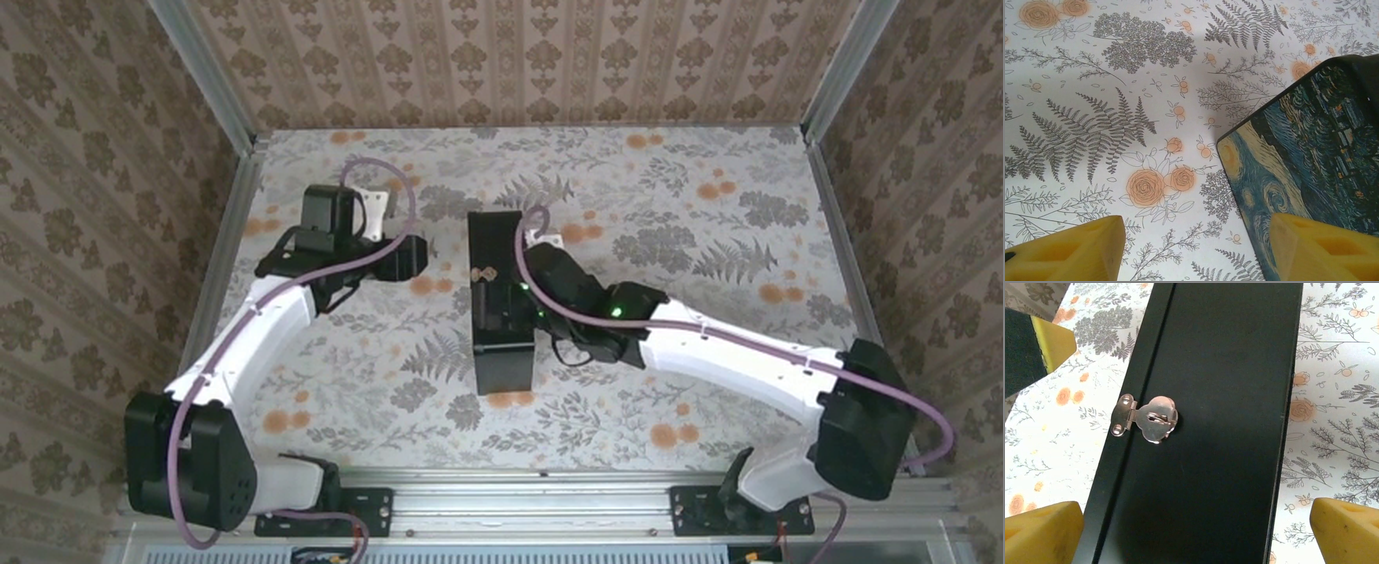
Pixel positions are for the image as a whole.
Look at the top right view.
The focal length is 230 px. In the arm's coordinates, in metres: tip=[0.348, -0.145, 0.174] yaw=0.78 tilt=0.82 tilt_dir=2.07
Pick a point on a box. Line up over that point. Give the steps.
Box: pixel (1308, 158)
Where the gripper would land: (1155, 221)
Offset right in the image ≈ 0.087 m
Offset up in the image ≈ 0.040 m
Image right, in the arm's axes = (cos(yaw), sin(yaw)) = (cos(0.78), sin(0.78)) = (0.711, 0.703)
Image up, in the arm's axes = (-sin(yaw), cos(yaw)) = (-0.703, 0.711)
Move = offset right × image right + offset up × image up = 0.087 × (0.711, 0.703) + 0.040 × (-0.703, 0.711) = (0.034, 0.090) m
Goal = tip + move = (0.348, -0.145) + (0.034, 0.090) = (0.382, -0.055) m
Distance to move = √(0.034² + 0.090²) = 0.096 m
Lined up already (within 0.02 m)? 0.096 ≥ 0.02, so no
